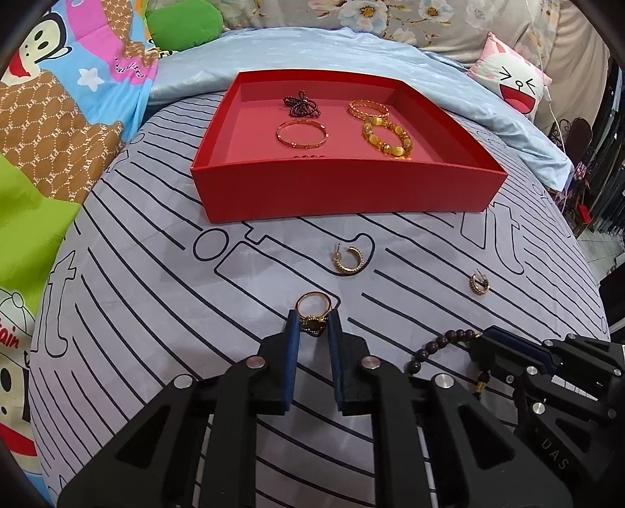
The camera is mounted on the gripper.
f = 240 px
1. Depth check: which is nearer the camera, pixel [230, 288] or the light blue sheet at [312, 47]?
Pixel [230, 288]
2. Given the red tray at [344, 192] and pixel [345, 385], return the one closer to the camera.
Pixel [345, 385]
3. How far does the camera sit from the striped grey bed cover at [156, 312]? Give it in centimeters. Round it.
Around 12 cm
4. How far apart are the red tray at [344, 192] and the striped grey bed cover at [156, 312] in real space, point to point? Give it in centimeters. Round it.
Around 14 cm
5. I'd like the distance from the camera to pixel [419, 235]. Give it in centimeters. Round it.
Around 17 cm
6. Estimate depth: pixel [368, 90]. Give it in centimeters. Round it.
Around 29 cm
7. Estimate depth: pixel [215, 180]. Give it in centimeters. Round it.
Around 12 cm
